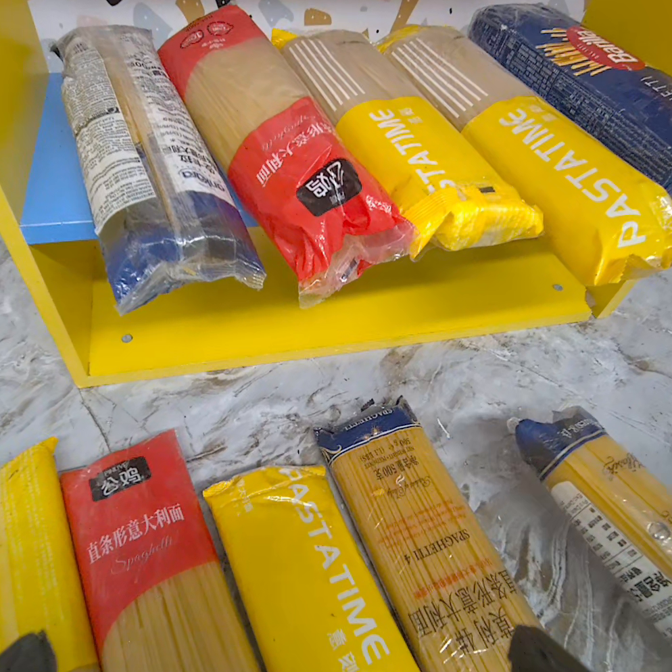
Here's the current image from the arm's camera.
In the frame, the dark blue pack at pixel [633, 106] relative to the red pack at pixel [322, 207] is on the right.
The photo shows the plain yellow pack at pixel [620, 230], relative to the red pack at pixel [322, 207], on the right.
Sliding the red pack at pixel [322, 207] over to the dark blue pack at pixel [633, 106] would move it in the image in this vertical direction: up.
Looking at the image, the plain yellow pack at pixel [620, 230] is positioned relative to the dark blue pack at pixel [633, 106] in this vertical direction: down.
